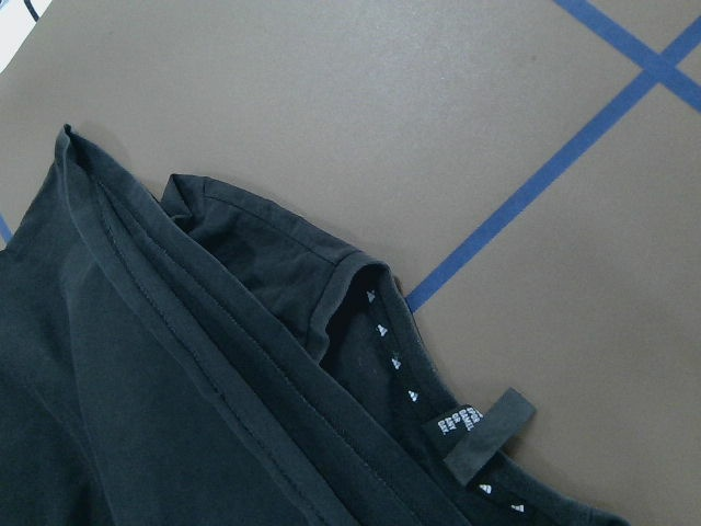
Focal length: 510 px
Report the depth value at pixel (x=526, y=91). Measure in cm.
28.0 centimetres
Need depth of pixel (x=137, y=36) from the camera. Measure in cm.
39.2 centimetres
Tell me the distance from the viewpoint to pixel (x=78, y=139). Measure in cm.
39.3 centimetres
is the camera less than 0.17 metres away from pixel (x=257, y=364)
No
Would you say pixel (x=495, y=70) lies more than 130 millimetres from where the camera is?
Yes
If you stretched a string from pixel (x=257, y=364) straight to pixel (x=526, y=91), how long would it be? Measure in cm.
22.5 centimetres
